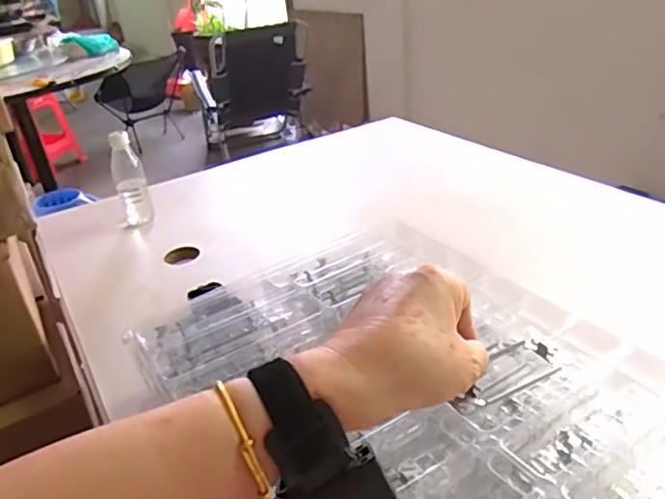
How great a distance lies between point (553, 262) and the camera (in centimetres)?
85.7

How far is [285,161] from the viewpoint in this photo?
132.5cm

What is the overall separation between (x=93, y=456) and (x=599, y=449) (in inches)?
14.49

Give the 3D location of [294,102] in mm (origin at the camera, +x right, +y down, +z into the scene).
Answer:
(-185, -715, 2814)

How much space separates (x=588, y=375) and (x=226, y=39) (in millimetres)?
2193

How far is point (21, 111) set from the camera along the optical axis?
238.5 cm

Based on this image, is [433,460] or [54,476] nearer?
[54,476]

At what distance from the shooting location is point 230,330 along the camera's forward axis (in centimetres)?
58.3

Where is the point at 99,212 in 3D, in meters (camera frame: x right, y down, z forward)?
(-0.449, -0.072, 1.115)

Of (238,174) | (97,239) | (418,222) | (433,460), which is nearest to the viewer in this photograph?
(433,460)

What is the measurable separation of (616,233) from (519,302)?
1.544 ft

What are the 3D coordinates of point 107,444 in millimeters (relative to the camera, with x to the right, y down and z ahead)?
(-98, 85, 253)

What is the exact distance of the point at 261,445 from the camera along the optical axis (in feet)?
0.886

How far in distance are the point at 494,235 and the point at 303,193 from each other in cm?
46.8

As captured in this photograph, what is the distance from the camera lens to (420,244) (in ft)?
2.229

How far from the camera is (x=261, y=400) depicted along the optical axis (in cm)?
27.9

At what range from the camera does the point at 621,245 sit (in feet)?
2.966

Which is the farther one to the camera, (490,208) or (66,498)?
(490,208)

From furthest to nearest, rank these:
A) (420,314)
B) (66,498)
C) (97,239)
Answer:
(97,239) > (420,314) > (66,498)

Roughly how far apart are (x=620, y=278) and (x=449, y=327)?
60.5 cm

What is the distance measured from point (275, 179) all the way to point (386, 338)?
3.287 feet

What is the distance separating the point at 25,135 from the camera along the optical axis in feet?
8.395

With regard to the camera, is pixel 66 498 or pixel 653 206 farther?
pixel 653 206
